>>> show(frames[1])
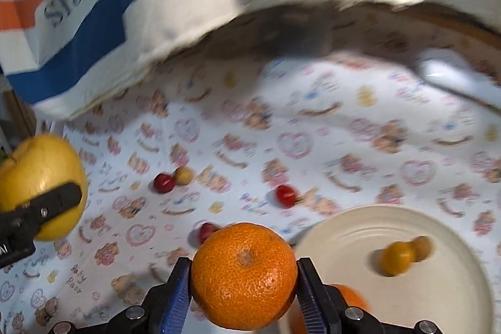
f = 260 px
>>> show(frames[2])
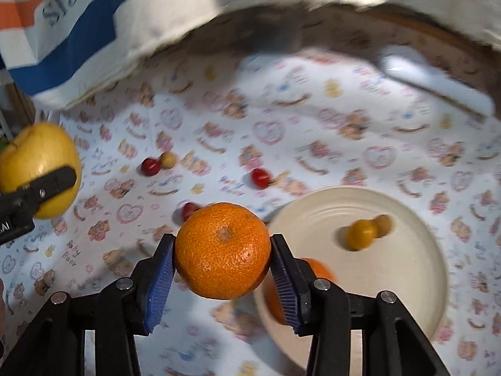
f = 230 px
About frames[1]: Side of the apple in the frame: left.
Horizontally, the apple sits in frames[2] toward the left.
